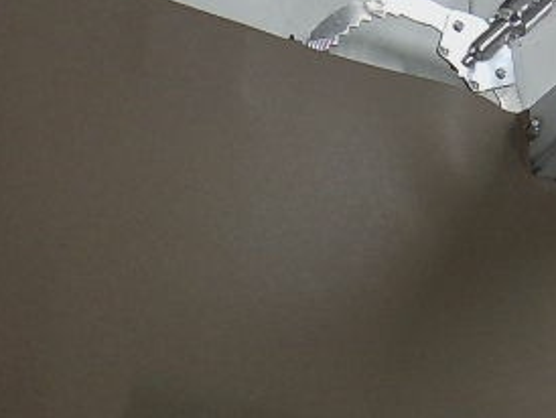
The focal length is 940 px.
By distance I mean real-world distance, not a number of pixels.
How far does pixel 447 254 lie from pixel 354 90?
0.252 feet

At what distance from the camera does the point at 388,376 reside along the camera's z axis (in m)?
0.34

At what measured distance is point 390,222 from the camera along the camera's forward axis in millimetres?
365

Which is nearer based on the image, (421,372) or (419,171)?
(421,372)

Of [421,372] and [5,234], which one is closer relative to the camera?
[5,234]

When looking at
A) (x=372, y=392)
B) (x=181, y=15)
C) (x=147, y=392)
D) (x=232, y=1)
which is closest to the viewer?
(x=147, y=392)

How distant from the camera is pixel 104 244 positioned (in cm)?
31.6

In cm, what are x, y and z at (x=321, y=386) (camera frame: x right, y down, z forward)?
(1.5, 6.2, 32.3)

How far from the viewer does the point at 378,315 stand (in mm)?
344

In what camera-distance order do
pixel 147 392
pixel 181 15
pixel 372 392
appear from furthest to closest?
pixel 181 15 > pixel 372 392 > pixel 147 392

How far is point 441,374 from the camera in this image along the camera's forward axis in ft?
1.13

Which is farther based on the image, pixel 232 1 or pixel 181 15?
pixel 232 1

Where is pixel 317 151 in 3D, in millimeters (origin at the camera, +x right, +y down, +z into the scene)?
(15, -22, 366)

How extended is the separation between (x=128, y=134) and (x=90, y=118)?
14mm

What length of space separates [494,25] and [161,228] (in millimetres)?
303

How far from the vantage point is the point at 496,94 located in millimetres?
543

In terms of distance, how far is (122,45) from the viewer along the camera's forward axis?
0.35 metres

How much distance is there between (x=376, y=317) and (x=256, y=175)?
6.8 cm

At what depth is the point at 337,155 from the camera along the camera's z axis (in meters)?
0.37

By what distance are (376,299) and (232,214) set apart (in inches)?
2.43

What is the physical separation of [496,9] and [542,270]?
268mm

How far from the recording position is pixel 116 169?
1.085ft

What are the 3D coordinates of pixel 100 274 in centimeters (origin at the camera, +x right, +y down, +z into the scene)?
(-5.8, 2.2, 31.1)
